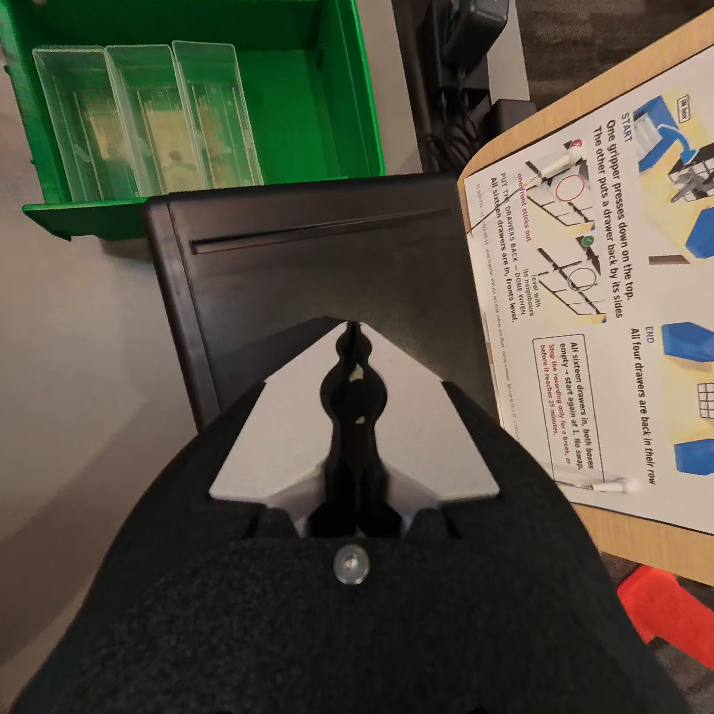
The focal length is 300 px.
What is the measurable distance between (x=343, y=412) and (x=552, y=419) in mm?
193

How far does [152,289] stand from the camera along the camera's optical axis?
32.3 centimetres

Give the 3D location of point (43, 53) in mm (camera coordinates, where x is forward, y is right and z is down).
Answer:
(262, -274, -265)

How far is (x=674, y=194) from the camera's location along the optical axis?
17.7 centimetres

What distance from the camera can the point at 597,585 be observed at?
0.165 ft

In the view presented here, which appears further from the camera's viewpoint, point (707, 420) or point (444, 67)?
point (444, 67)

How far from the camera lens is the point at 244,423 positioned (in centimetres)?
8.1

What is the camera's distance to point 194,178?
1.071 ft

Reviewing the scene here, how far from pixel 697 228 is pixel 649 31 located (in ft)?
6.45

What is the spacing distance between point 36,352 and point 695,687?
109.53 inches

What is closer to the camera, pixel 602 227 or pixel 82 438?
pixel 602 227

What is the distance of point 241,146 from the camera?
33.6 centimetres

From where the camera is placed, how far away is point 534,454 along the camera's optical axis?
262 millimetres

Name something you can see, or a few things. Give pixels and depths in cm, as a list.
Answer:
- wooden board [637,548]: 22.6 cm
- pale table [77,347]: 31.0 cm

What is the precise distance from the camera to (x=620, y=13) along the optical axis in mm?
1217

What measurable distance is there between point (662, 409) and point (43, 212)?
1.501ft

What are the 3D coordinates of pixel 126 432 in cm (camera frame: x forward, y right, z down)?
(32.2, -24.8, 8.1)
